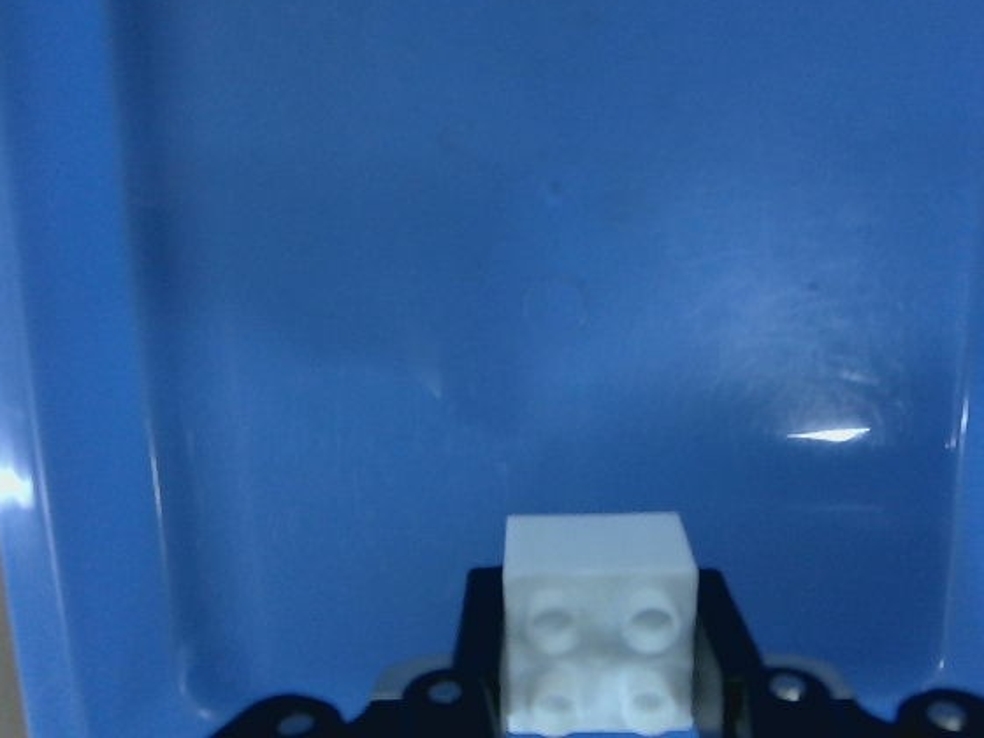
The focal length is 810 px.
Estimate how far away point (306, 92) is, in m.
0.193
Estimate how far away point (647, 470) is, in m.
0.212
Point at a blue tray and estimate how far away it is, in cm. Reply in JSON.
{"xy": [406, 220], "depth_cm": 19.9}
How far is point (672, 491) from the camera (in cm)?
21.3
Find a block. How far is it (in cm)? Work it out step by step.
Location: (598, 587)
Edges: (506, 624), (693, 624)
Span in pixels = 693 − 506 = 187 px
Actual span ≈ 3.2 cm
Depth = focal length × actual span ÷ span in pixels = 810 × 3.2 ÷ 187 = 13.9 cm
